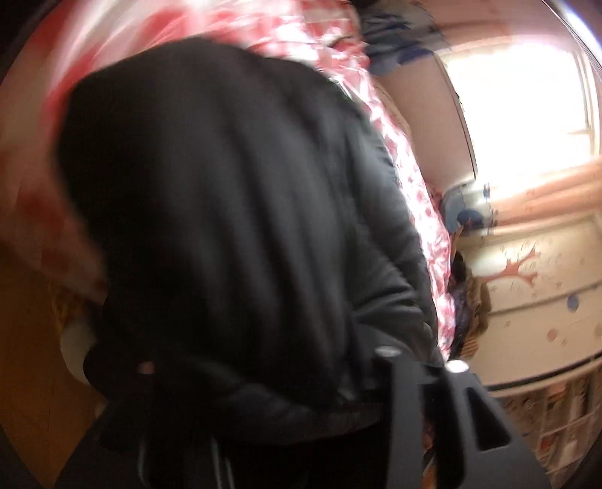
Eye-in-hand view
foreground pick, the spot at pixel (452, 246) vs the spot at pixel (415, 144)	The spot at pixel (415, 144).
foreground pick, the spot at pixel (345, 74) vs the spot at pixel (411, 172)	The spot at pixel (345, 74).
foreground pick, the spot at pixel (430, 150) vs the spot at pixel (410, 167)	The spot at pixel (410, 167).
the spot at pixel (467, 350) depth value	103.8 cm.
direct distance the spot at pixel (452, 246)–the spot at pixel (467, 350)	69.0 cm.
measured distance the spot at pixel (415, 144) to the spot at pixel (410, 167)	37.6 cm.
